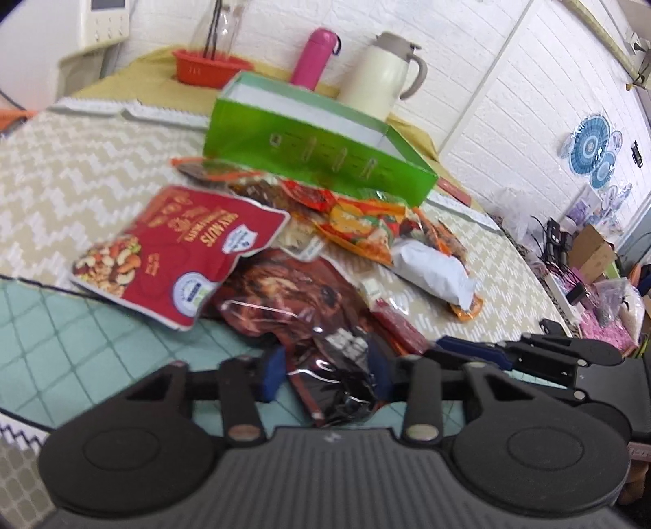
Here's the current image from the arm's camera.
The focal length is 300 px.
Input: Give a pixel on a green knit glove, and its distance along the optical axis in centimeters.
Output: Not in frame.
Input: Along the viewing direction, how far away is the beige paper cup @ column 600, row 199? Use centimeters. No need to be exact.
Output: Not in frame.
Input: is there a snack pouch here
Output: Yes.
